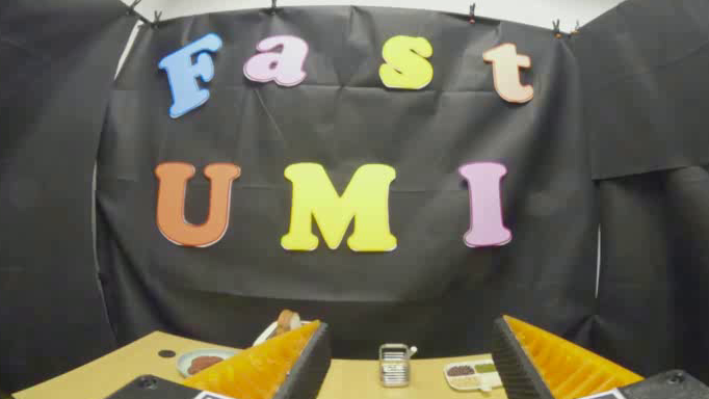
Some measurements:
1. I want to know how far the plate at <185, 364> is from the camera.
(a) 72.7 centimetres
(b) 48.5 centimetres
a
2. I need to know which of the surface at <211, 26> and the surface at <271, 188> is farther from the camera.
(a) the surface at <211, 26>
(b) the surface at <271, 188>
a
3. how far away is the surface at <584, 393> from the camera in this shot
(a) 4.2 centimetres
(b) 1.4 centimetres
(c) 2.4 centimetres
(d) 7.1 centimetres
d
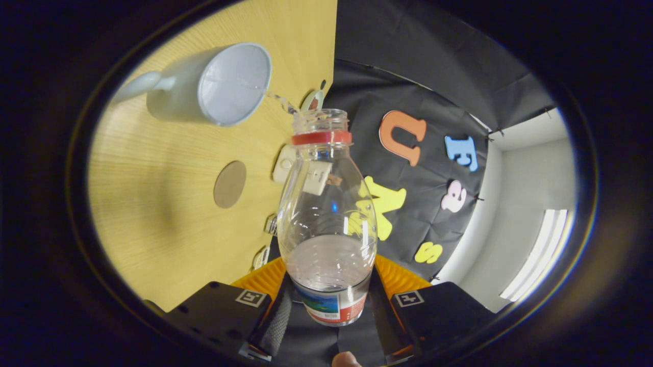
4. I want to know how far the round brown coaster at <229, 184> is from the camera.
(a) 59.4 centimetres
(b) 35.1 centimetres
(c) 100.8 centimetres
b
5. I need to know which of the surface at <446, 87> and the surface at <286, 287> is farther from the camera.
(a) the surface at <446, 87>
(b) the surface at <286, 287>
a
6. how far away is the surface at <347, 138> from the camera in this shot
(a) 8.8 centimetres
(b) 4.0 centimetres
a
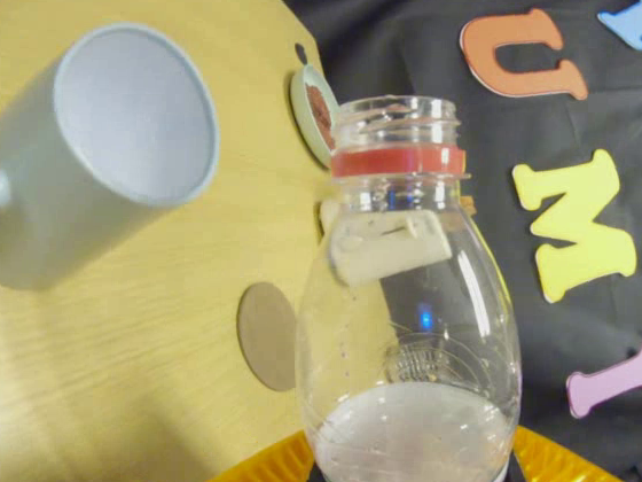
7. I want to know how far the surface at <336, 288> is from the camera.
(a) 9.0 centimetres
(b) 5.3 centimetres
a
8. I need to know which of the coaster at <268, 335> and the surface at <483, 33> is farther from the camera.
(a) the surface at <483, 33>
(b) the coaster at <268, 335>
a
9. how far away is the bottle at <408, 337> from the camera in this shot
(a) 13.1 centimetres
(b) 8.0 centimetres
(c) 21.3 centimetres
b
